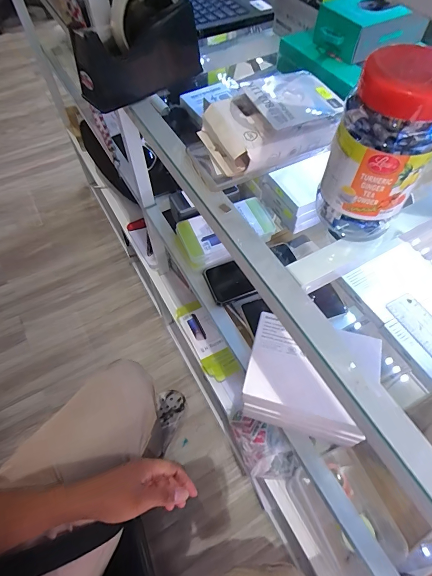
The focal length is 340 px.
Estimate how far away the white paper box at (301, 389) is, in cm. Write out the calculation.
Endpoints: (252, 352), (380, 384)
Actual span ≈ 17.0 cm
Span in the image = sqrt((380 - 252)^2 + (384 - 352)^2) = 132 px
Distance from the camera = focal length * actual span / span in the image = 340 * 17.0 / 132 = 43.8 cm
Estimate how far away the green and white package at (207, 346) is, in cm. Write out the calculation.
Endpoints: (182, 306), (228, 377)
Actual span ≈ 19.4 cm
Span in the image = sqrt((228 - 182)^2 + (377 - 306)^2) = 85 px
Distance from the camera = focal length * actual span / span in the image = 340 * 19.4 / 85 = 77.6 cm
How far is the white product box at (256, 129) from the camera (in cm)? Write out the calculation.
Endpoints: (189, 153), (339, 98)
Actual span ≈ 17.6 cm
Span in the image = sqrt((339 - 189)^2 + (153 - 98)^2) = 160 px
Distance from the camera = focal length * actual span / span in the image = 340 * 17.6 / 160 = 37.4 cm
